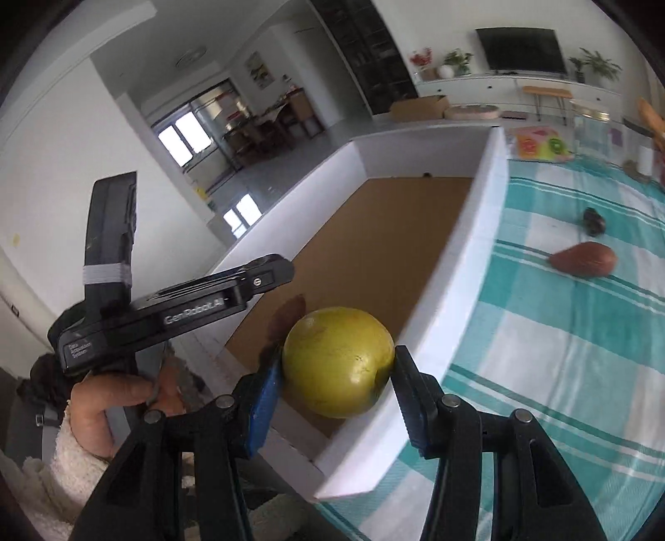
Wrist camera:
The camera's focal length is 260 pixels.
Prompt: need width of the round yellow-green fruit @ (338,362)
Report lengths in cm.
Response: Approximately 4.7 centimeters.

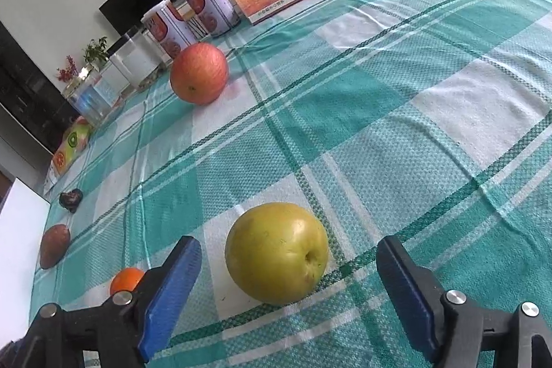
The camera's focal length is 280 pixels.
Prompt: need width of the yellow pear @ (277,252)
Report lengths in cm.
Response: Approximately 4.7 centimeters.

